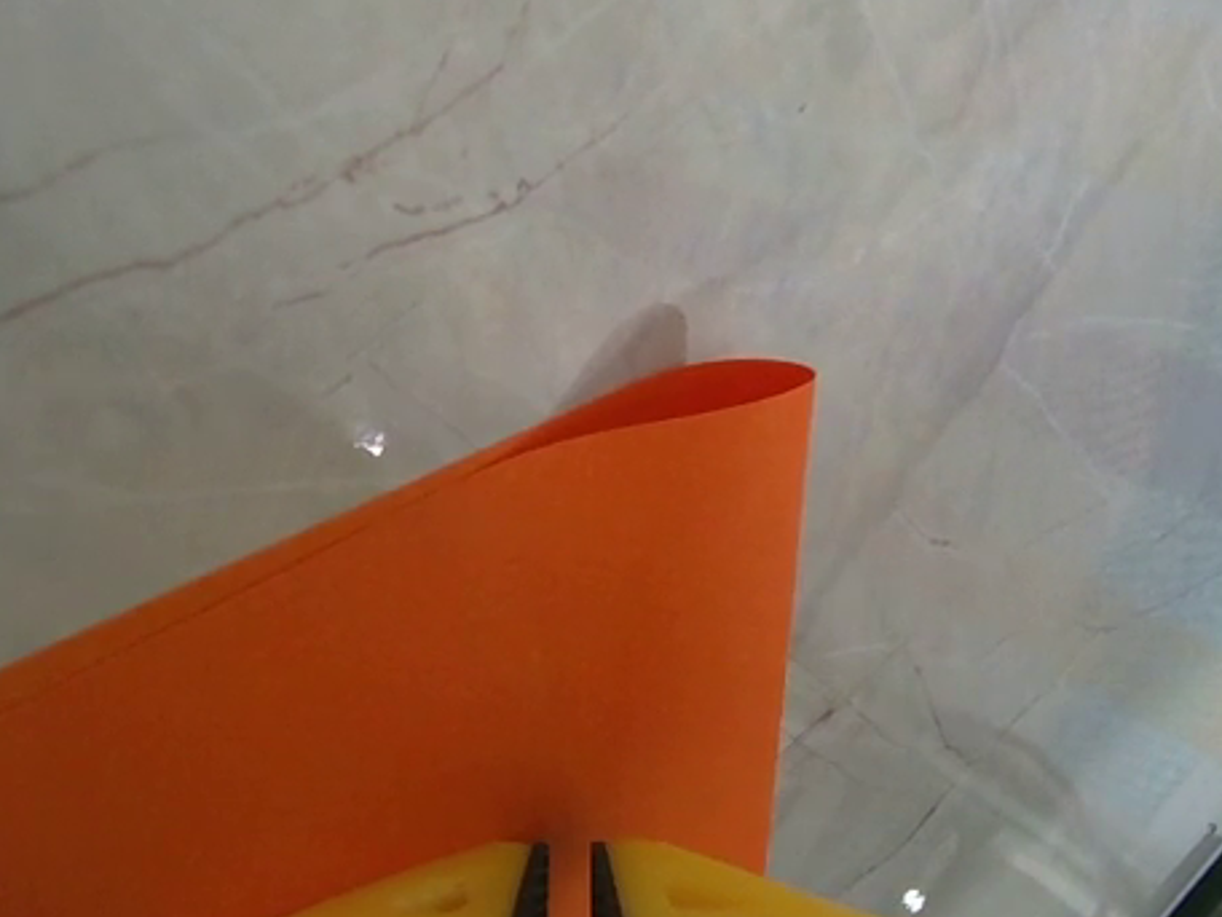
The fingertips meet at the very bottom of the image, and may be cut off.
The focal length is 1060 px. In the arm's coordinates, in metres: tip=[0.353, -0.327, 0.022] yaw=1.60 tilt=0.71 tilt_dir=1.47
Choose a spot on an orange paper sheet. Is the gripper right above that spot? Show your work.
Orange paper sheet: at (531, 644)
Spot straight below the gripper: (560, 889)
Gap right in the picture: about -0.003 m
Gap up in the picture: about 0.029 m
Picture right, in the arm's axes = (cos(yaw), sin(yaw)) = (cos(1.60), sin(1.60)) = (-0.029, 1.000)
Picture up, in the arm's axes = (-sin(yaw), cos(yaw)) = (-1.000, -0.029)
Move = gap right * picture right + gap up * picture up = -0.003 * (-0.029, 1.000) + 0.029 * (-1.000, -0.029) = (-0.029, -0.004) m
Target = tip + move = (0.353, -0.327) + (-0.029, -0.004) = (0.324, -0.331) m
Distance to move = sqrt((-0.029)^2 + (-0.004)^2) = 0.029 m
Lined up (within 0.02 m)? 0.029 >= 0.02, so no
